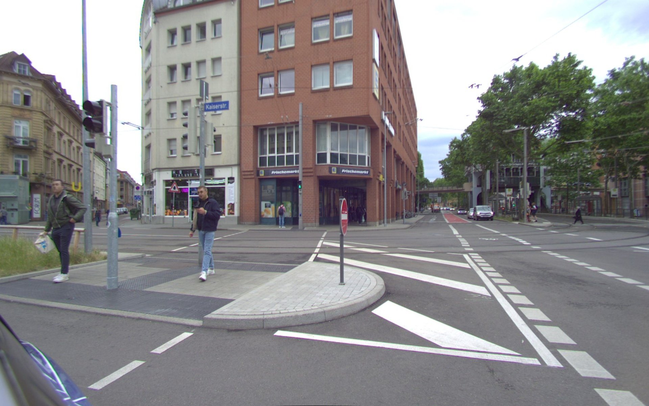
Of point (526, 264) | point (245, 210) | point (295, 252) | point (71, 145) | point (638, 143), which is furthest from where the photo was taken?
point (71, 145)

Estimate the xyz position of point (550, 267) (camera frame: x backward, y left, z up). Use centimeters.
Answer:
(-767, -525, -144)

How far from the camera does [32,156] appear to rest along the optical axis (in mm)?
36869

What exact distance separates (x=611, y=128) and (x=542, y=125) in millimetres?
12907

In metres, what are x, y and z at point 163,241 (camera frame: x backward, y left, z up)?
(-14.82, 6.88, -1.71)

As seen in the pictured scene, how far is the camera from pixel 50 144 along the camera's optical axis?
40.8m

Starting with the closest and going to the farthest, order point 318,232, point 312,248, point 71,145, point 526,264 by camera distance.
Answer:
1. point 526,264
2. point 312,248
3. point 318,232
4. point 71,145

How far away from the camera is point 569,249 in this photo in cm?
1136

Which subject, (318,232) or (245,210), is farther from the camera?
(245,210)

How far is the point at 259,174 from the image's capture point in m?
25.3

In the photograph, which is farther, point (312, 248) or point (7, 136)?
point (7, 136)

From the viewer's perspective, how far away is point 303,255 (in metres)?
9.78

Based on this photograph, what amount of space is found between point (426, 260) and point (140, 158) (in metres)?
31.3

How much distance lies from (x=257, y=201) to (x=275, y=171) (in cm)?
259

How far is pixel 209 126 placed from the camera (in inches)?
321

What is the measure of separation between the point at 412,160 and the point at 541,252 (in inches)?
2084

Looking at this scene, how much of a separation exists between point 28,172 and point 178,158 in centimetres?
2258

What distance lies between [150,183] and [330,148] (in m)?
16.6

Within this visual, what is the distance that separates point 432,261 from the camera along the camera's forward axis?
8618 mm

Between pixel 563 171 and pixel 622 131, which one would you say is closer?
pixel 622 131

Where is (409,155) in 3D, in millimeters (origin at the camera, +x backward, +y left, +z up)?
(-54680, -14633, 7253)

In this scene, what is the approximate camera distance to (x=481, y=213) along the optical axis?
3969 centimetres

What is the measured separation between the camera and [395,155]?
122 feet
